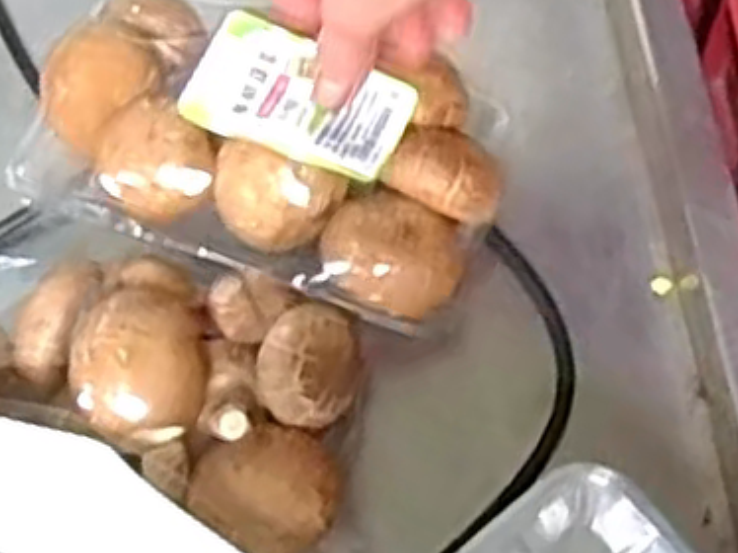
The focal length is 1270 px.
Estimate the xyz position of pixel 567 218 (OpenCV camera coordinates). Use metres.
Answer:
(0.080, -0.024, 0.514)

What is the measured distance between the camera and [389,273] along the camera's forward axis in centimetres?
45.6

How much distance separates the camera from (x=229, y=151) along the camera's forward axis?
0.463 metres

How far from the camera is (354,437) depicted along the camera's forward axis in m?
0.466

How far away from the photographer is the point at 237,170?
46.0 cm

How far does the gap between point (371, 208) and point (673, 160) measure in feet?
0.418

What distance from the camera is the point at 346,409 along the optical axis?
0.466 meters

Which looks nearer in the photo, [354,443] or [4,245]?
[354,443]

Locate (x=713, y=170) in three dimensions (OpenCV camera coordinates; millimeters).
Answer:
(129, -40, 480)

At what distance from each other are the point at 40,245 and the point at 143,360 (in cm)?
9.9

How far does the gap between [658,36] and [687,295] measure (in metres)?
0.105

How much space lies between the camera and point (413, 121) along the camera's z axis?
0.481 metres

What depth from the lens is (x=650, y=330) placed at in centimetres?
50.4

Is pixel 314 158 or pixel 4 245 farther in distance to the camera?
pixel 4 245

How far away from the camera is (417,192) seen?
1.542 ft

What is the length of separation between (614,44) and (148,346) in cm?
23.9

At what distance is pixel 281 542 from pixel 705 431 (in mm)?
169

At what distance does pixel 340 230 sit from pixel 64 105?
114 millimetres

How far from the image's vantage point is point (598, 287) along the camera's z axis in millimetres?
508

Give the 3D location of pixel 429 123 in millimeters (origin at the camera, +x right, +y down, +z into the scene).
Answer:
(23, -58, 482)
